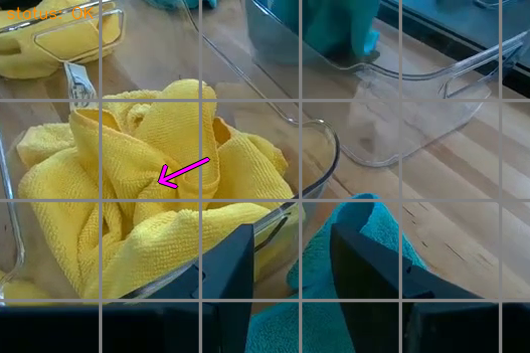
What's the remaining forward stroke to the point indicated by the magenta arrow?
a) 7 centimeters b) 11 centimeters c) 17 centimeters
b
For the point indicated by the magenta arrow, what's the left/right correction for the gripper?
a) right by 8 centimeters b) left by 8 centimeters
b
